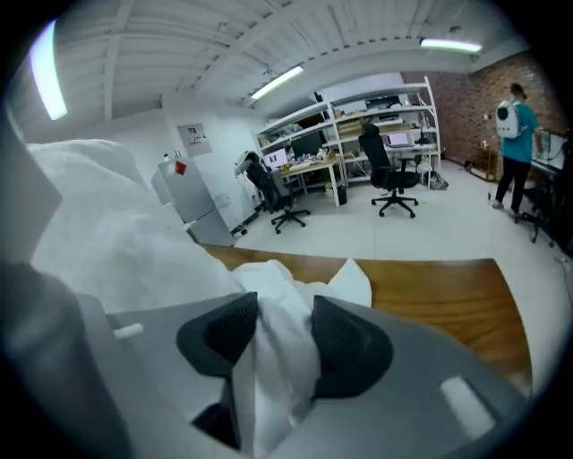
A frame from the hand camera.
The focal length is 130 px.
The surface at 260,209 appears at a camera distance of 255.5 cm.
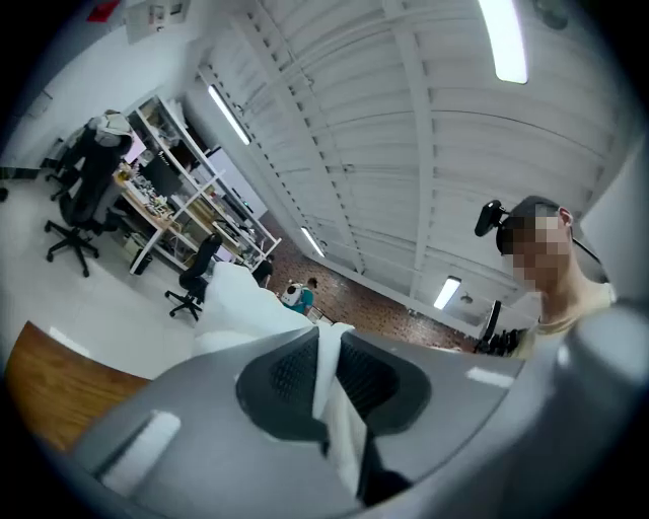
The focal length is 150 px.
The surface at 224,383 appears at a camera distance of 5.3 cm.
